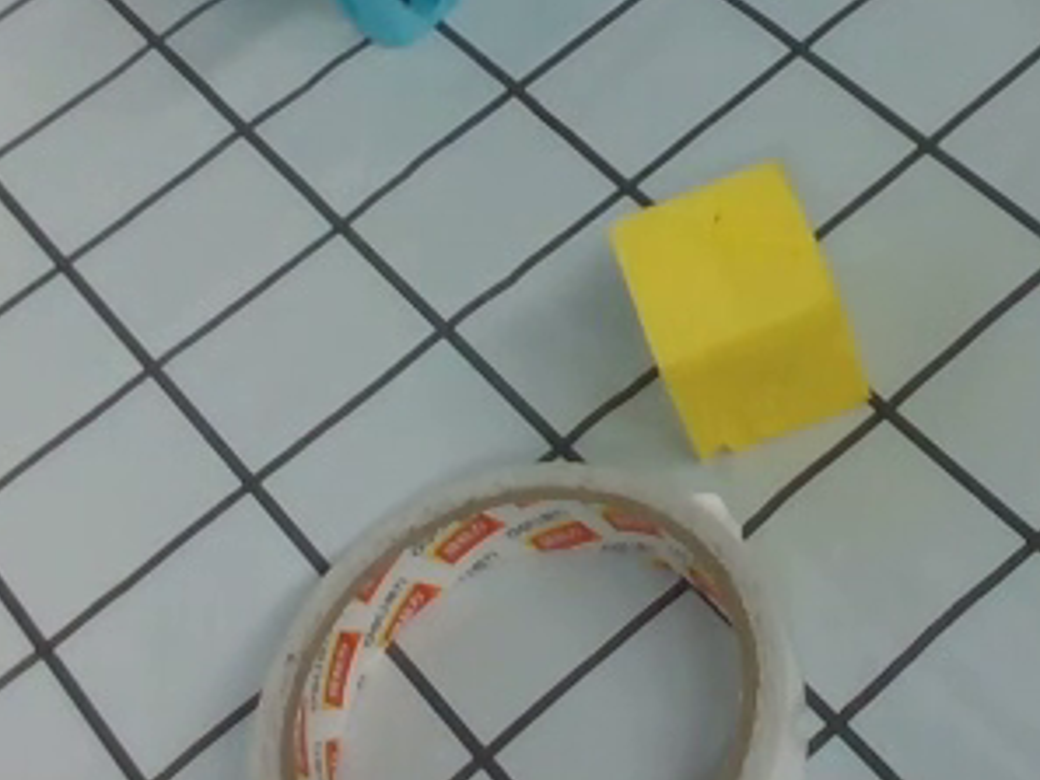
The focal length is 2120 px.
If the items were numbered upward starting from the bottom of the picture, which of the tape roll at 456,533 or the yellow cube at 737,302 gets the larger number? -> the yellow cube
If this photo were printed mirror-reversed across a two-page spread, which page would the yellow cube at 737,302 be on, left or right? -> left
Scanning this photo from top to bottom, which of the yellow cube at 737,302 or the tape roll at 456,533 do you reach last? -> the tape roll
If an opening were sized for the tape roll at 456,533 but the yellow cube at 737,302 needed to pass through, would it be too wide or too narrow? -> too wide
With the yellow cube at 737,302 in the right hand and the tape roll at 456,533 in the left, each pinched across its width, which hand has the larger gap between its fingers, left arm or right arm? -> left arm
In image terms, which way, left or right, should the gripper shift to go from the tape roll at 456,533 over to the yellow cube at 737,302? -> right
